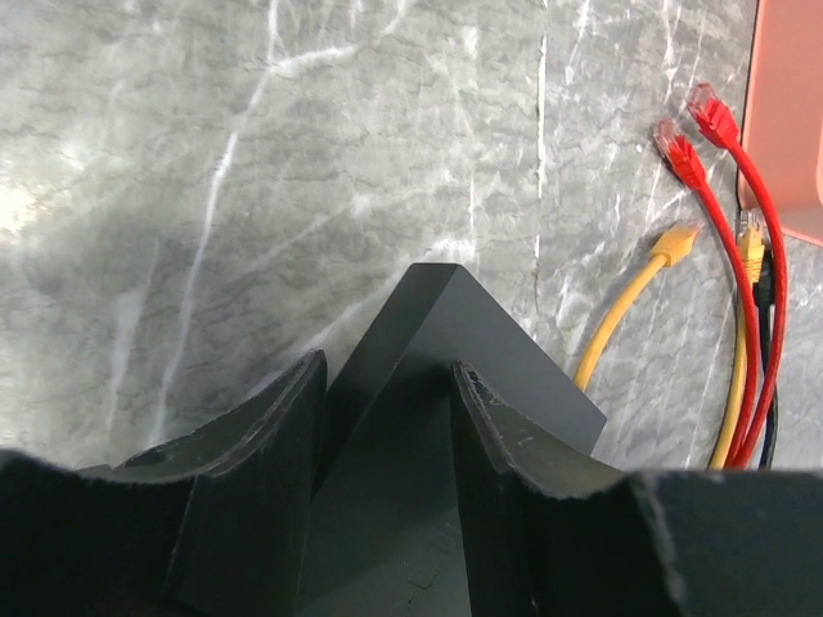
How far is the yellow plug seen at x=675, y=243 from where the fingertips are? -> 6.7 in
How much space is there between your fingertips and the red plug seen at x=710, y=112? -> 9.2 in
